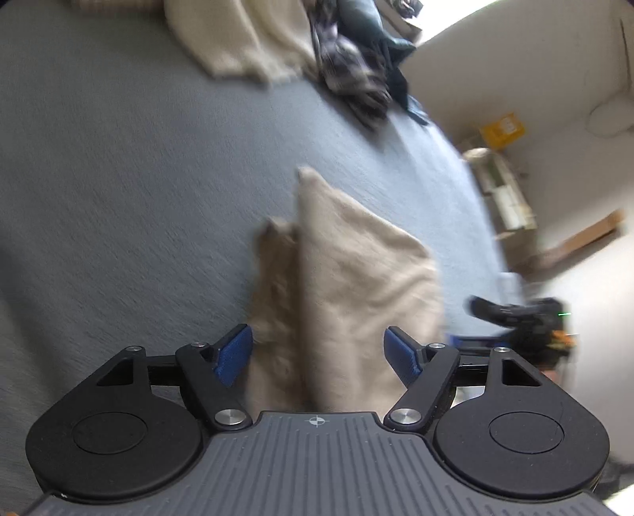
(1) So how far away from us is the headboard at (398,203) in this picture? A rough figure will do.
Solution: I can't see the headboard here.
